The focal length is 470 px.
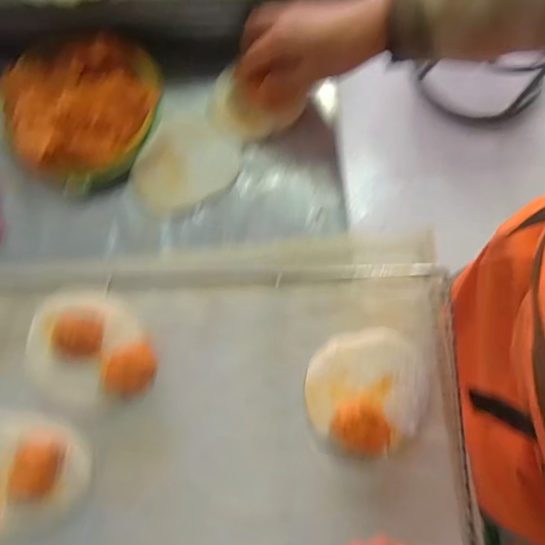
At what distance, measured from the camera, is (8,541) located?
0.359 m

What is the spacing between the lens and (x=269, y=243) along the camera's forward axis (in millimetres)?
427

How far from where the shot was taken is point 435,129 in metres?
1.227

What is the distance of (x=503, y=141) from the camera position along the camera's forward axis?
1.229 m

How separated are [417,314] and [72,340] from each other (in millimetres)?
285

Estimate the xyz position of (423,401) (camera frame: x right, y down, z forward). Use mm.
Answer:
(123, 105, 390)

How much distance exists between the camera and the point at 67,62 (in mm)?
429

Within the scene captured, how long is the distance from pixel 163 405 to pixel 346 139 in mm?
1034

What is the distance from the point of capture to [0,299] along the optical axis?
1.324 ft

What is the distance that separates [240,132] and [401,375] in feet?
0.853

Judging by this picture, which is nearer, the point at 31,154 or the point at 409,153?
the point at 31,154

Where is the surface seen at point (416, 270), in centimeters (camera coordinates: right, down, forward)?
(12.7, -0.2, 41.6)

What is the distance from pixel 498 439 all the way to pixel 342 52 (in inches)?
17.45

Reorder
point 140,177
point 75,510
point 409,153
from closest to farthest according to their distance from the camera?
point 75,510, point 140,177, point 409,153

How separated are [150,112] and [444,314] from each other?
31.3 centimetres

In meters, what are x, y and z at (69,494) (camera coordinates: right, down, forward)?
(-0.153, 0.167, 0.365)

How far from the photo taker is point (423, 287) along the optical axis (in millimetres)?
413

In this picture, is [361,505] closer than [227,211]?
Yes

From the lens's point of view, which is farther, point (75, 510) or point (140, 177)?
point (140, 177)

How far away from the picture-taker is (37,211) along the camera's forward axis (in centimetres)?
43.6

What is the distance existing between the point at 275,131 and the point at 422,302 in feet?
0.673

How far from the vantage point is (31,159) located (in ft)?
1.289

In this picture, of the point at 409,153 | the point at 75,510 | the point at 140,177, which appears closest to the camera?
the point at 75,510
